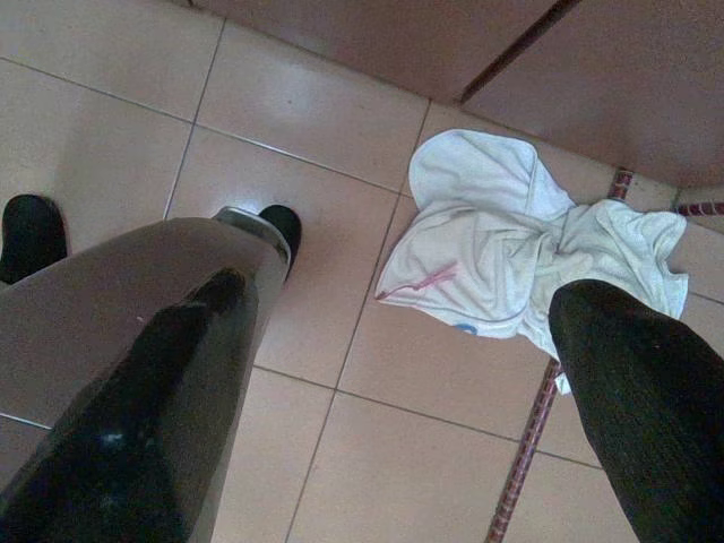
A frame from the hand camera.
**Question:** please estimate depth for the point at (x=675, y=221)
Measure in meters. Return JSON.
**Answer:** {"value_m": 0.640}

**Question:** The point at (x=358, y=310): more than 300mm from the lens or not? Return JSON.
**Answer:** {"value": true}

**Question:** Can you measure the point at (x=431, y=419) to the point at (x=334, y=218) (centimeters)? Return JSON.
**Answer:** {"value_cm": 33.9}

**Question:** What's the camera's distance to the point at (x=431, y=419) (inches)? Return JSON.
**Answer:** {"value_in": 27.3}

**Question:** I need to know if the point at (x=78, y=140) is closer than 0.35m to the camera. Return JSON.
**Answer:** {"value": false}

